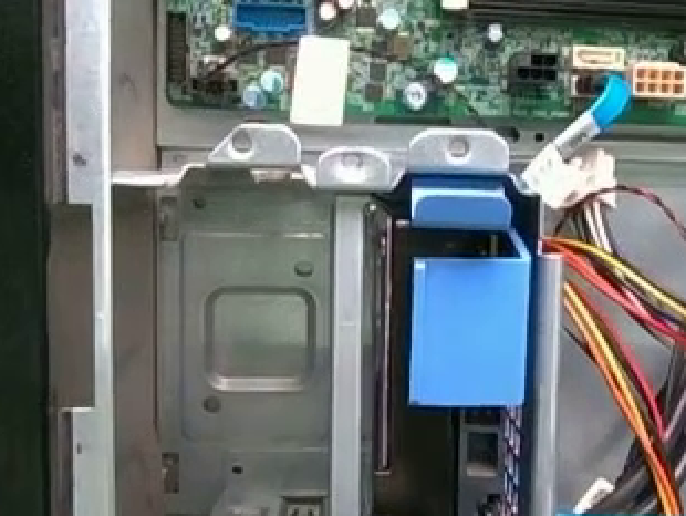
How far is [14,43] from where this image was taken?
0.429ft

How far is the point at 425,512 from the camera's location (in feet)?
0.52

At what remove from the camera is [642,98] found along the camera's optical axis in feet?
0.91

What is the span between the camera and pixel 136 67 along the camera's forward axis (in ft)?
0.81

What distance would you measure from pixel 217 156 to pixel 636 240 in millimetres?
196

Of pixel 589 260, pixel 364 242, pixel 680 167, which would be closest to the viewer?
pixel 364 242

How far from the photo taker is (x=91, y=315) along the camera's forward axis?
5.60 inches

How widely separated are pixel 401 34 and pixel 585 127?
7.5 centimetres

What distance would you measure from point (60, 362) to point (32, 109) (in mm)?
38

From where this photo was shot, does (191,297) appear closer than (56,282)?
No

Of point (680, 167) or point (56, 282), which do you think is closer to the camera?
point (56, 282)

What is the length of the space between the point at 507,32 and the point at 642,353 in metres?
0.12

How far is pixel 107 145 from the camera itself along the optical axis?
13.9 cm

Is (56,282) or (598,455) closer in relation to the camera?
(56,282)

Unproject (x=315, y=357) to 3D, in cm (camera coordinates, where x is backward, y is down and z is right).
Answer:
(-30.8, 3.4, -0.9)

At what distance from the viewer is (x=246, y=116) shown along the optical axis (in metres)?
0.29

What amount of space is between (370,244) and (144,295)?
0.494ft

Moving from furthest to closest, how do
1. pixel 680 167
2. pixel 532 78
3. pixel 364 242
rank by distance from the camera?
pixel 680 167 > pixel 532 78 > pixel 364 242

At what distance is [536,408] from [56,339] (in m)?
0.08

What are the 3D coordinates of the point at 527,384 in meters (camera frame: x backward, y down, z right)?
(-0.158, 0.023, 0.034)

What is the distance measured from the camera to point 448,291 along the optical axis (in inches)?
5.90

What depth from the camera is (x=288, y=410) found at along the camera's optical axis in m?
0.31

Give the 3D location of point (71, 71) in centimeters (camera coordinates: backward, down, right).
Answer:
(-13.7, -2.8, -4.1)
